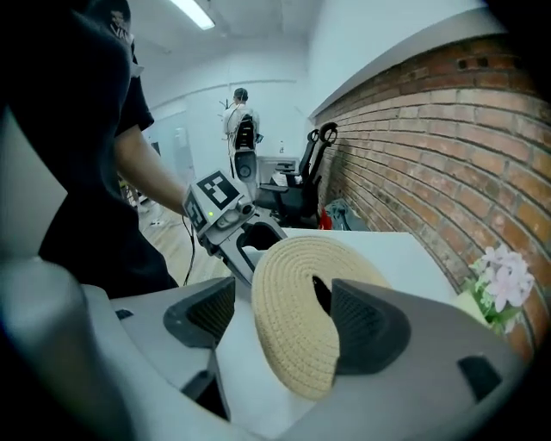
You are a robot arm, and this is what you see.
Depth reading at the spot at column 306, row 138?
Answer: about 2.1 meters
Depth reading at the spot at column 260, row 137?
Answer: about 1.7 meters
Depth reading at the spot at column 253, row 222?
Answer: about 0.2 meters
